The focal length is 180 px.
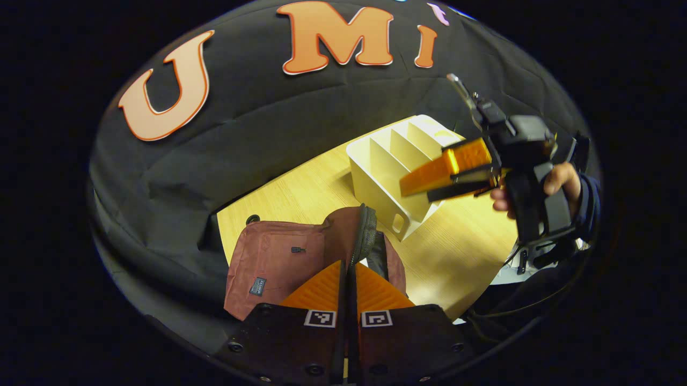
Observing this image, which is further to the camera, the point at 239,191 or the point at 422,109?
the point at 422,109

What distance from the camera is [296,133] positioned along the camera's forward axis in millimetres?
501

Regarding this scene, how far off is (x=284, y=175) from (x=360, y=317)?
66.6 cm

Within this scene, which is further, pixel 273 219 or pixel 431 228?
pixel 273 219

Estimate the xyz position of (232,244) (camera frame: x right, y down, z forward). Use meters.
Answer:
(-0.402, 0.206, 0.498)

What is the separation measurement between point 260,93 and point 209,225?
2.073ft

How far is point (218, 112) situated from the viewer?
27.5 cm

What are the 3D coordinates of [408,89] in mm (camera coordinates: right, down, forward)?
(307, -564, 609)

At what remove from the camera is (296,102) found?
40.1 centimetres

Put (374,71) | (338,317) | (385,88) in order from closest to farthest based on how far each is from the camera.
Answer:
(338,317), (374,71), (385,88)

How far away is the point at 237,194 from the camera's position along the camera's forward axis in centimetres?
55.4

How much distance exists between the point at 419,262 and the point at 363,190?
283 millimetres

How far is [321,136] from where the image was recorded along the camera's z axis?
0.587m

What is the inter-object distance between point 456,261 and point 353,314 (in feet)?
1.558

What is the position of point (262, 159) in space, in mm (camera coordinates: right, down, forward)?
(-267, -132, 502)

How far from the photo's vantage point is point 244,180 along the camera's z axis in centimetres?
52.5

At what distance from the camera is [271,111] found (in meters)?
0.380

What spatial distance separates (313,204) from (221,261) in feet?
1.664

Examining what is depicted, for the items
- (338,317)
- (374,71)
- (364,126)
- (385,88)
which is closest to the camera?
(338,317)

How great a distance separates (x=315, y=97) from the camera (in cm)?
42.4

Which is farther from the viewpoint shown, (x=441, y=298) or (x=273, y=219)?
(x=273, y=219)

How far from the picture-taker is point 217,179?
43.6 cm

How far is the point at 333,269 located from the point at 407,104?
900 mm
